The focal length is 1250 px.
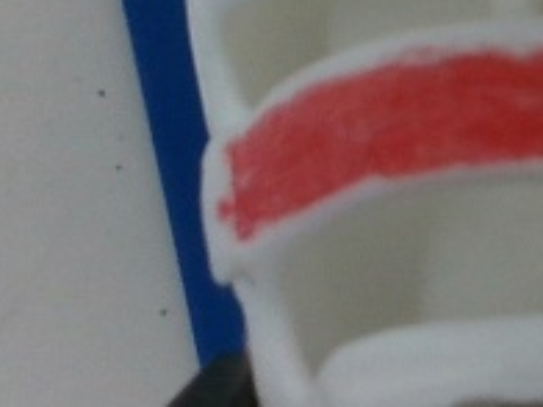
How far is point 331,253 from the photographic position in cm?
9.2

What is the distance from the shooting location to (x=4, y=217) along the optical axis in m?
0.218

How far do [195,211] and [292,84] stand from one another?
0.406ft

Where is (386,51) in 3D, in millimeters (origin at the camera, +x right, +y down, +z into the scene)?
(8, -11, 91)

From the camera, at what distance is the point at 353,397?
0.090 meters

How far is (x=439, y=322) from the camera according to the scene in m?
0.092

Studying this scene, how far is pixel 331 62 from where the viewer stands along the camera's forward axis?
93mm

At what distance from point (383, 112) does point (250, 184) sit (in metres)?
0.013

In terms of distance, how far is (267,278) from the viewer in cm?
9.5

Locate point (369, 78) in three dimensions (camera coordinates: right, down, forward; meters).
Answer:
(0.007, -0.009, 0.091)

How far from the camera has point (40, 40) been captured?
0.690ft

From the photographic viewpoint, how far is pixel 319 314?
0.309 ft

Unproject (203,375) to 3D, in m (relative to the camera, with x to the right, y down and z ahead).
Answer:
(-0.006, 0.015, 0.115)

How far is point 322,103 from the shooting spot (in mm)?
93

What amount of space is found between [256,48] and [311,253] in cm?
1.7
